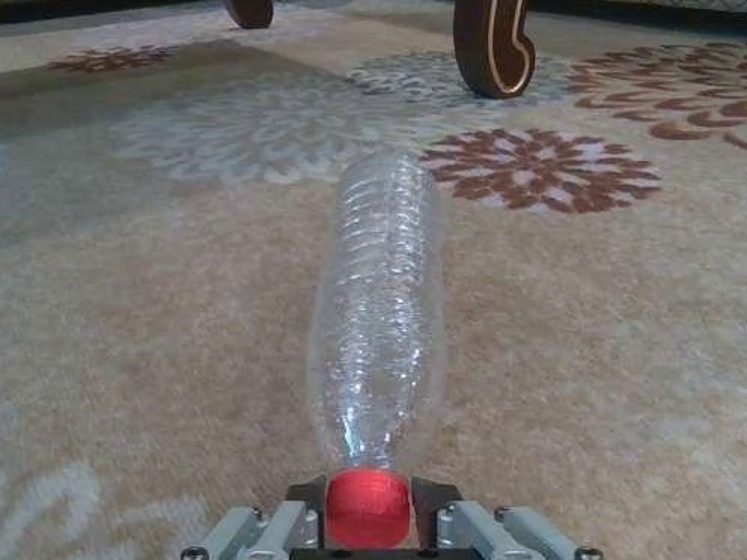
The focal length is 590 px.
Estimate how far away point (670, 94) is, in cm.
71.8
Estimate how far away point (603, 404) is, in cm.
28.9
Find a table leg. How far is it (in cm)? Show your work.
Location: (494, 42)
Endpoints: (454, 48), (533, 48)
Size in pixels = 533 - 454 = 79 px
Actual size ≈ 10.0 cm
Distance = focal length * actual size / size in pixels = 590 * 10.0 / 79 = 74.7 cm
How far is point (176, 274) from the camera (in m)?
0.406
